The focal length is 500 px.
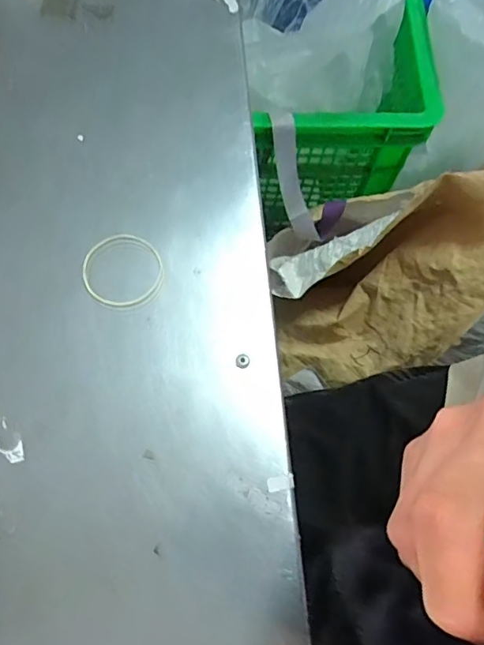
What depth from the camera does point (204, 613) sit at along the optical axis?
261 mm

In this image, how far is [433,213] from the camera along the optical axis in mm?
671

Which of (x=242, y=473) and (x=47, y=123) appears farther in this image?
(x=47, y=123)

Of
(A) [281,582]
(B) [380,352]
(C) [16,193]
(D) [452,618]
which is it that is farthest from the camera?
(B) [380,352]

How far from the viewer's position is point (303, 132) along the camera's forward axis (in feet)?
2.264

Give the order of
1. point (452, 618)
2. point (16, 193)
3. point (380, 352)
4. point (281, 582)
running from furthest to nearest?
point (380, 352)
point (16, 193)
point (281, 582)
point (452, 618)

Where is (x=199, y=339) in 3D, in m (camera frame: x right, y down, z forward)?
(-0.030, 0.013, 0.332)

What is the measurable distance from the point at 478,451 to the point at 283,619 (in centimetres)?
16.5

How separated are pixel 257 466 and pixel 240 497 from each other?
0.021 meters

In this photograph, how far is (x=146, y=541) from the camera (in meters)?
0.273

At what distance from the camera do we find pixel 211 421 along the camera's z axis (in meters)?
0.308

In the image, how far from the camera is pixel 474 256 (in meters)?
0.602

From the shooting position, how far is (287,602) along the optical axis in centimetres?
26.9

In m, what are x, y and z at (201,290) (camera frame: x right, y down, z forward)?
(-0.030, -0.020, 0.350)

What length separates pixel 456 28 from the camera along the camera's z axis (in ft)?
2.175

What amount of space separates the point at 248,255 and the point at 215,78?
165 mm

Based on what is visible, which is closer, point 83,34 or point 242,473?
point 242,473

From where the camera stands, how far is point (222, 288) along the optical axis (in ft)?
1.163

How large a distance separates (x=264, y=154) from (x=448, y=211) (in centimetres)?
25.4

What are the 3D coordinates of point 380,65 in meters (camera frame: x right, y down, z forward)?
(0.190, -0.361, 0.769)

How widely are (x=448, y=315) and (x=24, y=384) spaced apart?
49.7cm

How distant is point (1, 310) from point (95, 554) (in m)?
0.172

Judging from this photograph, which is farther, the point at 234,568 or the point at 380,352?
the point at 380,352
